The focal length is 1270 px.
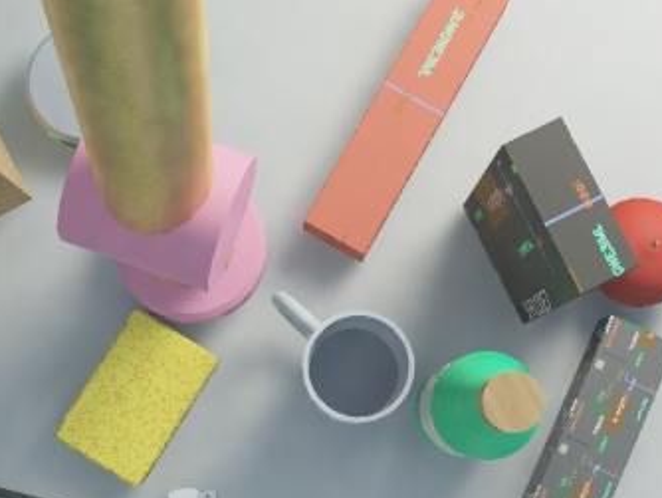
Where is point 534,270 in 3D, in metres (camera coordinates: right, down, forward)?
(0.119, 0.013, 0.741)

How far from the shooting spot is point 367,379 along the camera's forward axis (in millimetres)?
837

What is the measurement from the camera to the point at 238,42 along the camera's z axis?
0.873 m

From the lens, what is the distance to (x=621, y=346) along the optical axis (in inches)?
31.72

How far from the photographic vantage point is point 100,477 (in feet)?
2.723

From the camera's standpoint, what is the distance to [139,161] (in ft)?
1.748

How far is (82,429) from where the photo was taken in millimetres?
810

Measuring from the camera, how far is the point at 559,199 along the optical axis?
2.203 ft

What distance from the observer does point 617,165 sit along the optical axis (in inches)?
34.00

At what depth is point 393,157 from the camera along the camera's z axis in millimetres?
823
